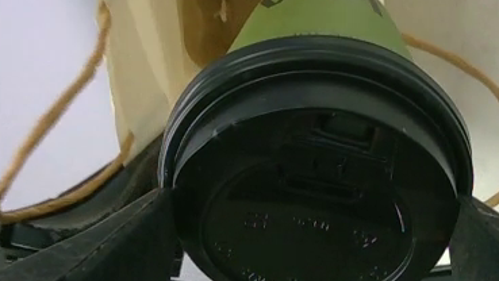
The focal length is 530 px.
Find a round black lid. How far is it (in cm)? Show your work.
Position in the image: (315, 164)
Edge pixels: (161, 174), (471, 174)
Size in pixels = 471 − 161 = 310 px
True size ≈ 8.1 cm
Depth = focal length × true size ÷ size in pixels = 530 × 8.1 ÷ 310 = 13.8 cm
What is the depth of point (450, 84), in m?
0.406
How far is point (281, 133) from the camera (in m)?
0.125
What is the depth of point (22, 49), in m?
0.874
